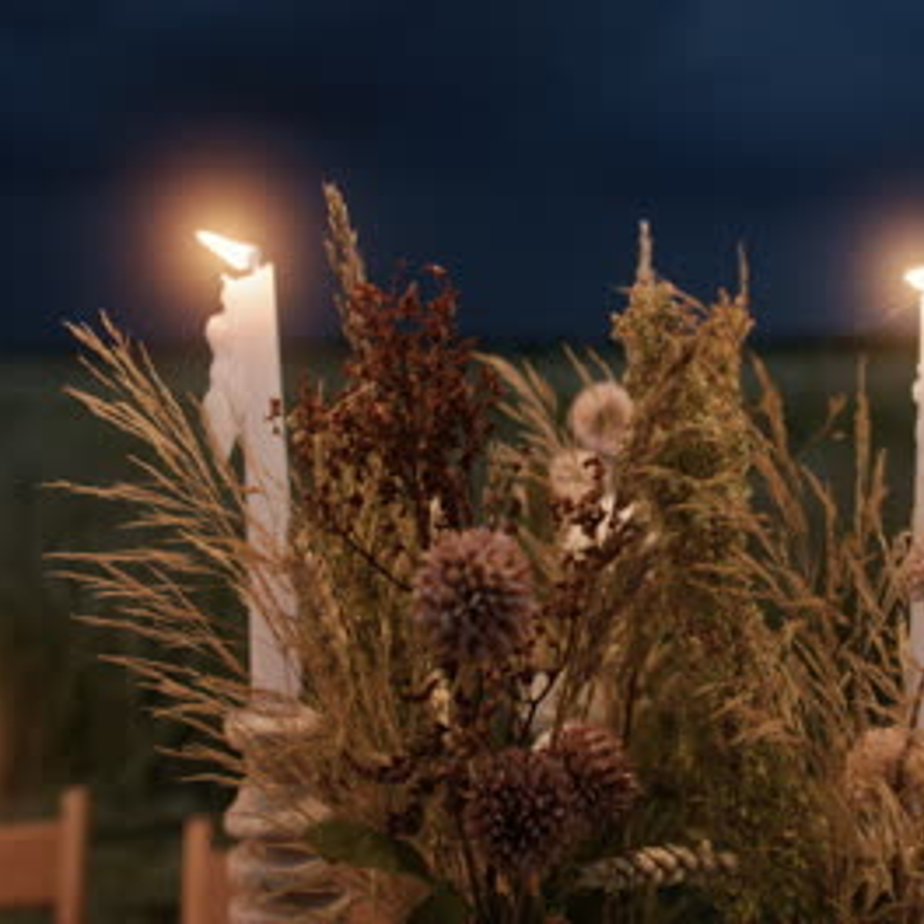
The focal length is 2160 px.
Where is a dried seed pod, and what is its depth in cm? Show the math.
Location: (474, 600)
Endpoints: (470, 530), (481, 663)
Span in the image = sqrt((481 - 470)^2 + (663 - 530)^2) = 133 px
Real span: about 5.5 cm
Depth = focal length * real span / span in the image = 2160 * 5.5 / 133 = 89.3 cm
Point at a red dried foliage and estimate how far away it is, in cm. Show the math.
Location: (397, 411)
Endpoints: (372, 554), (428, 267)
Span in the image = sqrt((428 - 372)^2 + (554 - 267)^2) = 292 px
Real span: about 13.0 cm
Depth = focal length * real span / span in the image = 2160 * 13.0 / 292 = 96.2 cm
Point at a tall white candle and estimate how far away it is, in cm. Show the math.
Location: (257, 442)
Endpoints: (236, 243), (281, 694)
Span in the image = sqrt((281 - 236)^2 + (694 - 243)^2) = 453 px
Real span: about 22.3 cm
Depth = focal length * real span / span in the image = 2160 * 22.3 / 453 = 106.3 cm
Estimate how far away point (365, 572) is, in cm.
99.5
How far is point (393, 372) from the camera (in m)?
0.956
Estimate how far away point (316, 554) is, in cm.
101.4
